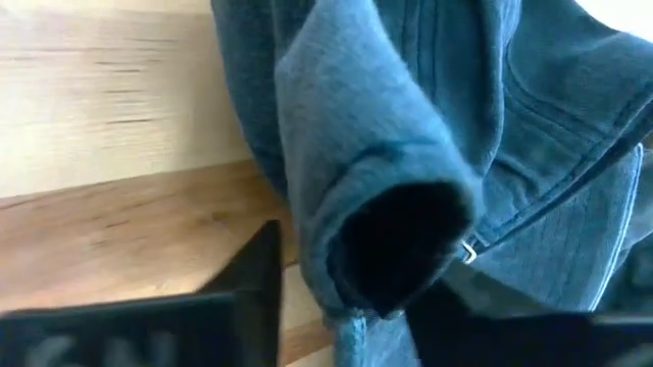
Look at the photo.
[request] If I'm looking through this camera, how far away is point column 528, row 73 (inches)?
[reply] 6
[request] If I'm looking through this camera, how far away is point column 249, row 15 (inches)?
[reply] 4
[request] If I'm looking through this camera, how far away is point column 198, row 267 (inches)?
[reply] 5
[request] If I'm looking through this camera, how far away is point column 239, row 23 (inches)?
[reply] 4
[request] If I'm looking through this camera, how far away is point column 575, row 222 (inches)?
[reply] 6
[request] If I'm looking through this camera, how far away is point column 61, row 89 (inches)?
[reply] 3
